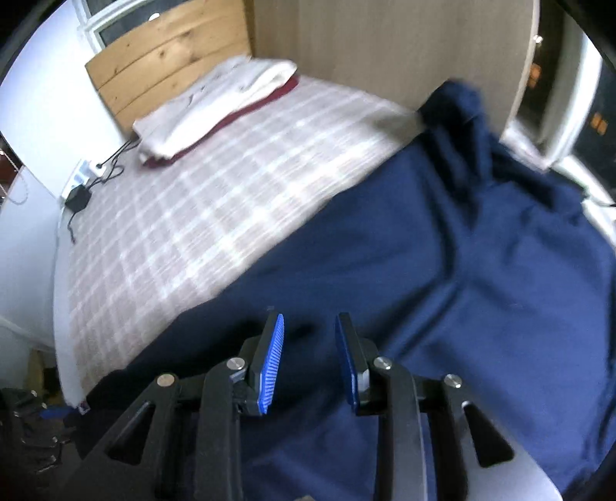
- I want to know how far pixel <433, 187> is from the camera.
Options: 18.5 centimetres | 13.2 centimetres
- 18.5 centimetres
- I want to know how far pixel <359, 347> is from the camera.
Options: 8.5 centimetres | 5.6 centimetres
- 8.5 centimetres
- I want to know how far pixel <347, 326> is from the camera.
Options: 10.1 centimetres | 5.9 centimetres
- 10.1 centimetres
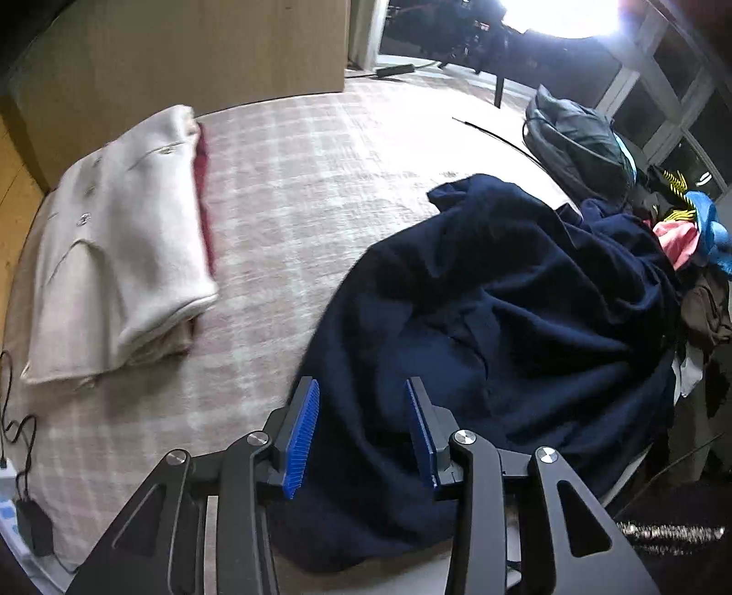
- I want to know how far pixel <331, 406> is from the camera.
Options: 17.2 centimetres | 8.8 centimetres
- 17.2 centimetres
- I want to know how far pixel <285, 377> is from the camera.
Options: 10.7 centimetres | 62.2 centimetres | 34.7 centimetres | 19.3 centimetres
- 19.3 centimetres
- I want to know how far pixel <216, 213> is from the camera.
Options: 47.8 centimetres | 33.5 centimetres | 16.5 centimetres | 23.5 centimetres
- 23.5 centimetres
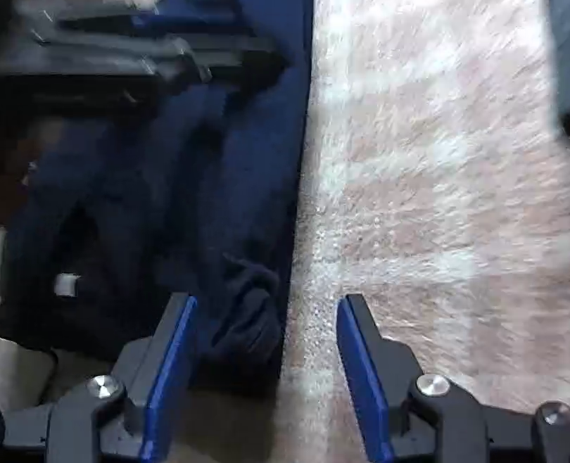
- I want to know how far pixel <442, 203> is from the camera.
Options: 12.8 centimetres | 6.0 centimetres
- 12.8 centimetres
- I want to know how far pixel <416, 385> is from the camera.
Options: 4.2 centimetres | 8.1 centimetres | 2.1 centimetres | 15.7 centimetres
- 8.1 centimetres
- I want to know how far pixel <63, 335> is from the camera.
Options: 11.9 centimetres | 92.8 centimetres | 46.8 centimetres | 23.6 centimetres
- 23.6 centimetres
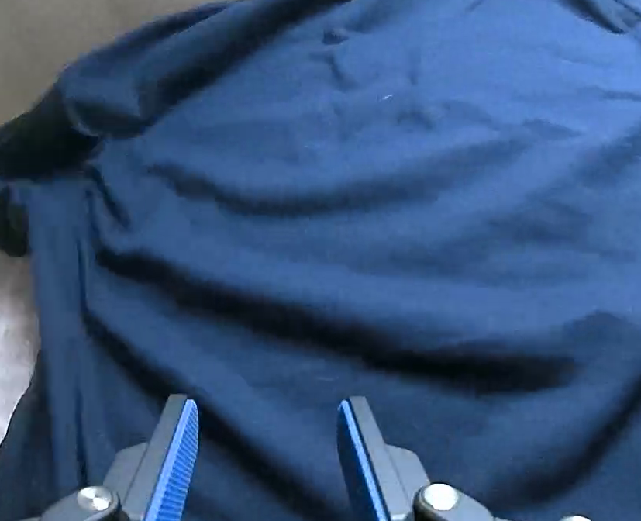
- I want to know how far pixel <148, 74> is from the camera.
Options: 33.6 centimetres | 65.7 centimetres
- 33.6 centimetres
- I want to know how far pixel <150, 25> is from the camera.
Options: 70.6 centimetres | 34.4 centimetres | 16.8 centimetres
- 34.4 centimetres
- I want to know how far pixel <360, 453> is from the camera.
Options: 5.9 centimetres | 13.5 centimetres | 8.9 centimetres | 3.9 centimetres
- 8.9 centimetres
